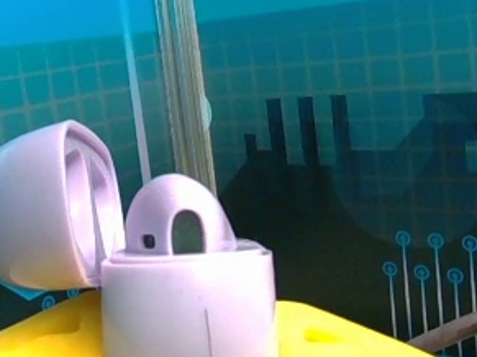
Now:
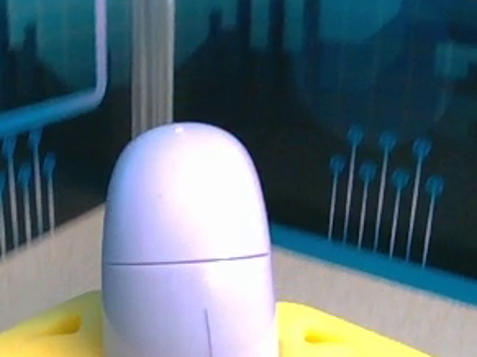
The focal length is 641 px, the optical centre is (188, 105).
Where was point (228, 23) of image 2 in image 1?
[263, 146]
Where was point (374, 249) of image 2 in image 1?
[442, 351]
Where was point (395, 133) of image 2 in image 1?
[442, 232]
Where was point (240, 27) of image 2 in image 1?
[275, 148]
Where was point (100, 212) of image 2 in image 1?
hidden
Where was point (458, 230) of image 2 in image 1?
out of view
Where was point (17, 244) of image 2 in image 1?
out of view
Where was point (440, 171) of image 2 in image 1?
out of view
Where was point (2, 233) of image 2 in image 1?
out of view
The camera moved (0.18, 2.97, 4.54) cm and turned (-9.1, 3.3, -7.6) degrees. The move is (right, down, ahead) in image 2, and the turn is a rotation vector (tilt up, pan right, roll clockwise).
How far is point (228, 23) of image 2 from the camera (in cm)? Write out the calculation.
Match in image 1: (263, 146)
Lens distortion: small
Corrected for the turn = (263, 146) rotated by (9.1, -3.3, 7.6) degrees = (227, 51)
Parallax in y = 51 − 23 = 28 px
Pixels from centre = 51 − 105 = -54 px
Depth = (focal length × move down − pixels from centre × move ahead) ÷ parallax = (641 × 2.97 − (-54) × 4.54) ÷ 28 = (1903.77 − (-245.16)) ÷ 28 = 2148.93 ÷ 28 = 76.7 cm
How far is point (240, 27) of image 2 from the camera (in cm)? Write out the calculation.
Match in image 1: (275, 148)
Lens distortion: small
Corrected for the turn = (275, 148) rotated by (9.1, -3.3, 7.6) degrees = (238, 55)
Parallax in y = 55 − 27 = 28 px
Pixels from centre = 55 − 105 = -50 px
Depth = (focal length × move down − pixels from centre × move ahead) ÷ parallax = (641 × 2.97 − (-50) × 4.54) ÷ 28 = (1903.77 − (-227)) ÷ 28 = 2130.77 ÷ 28 = 76.1 cm
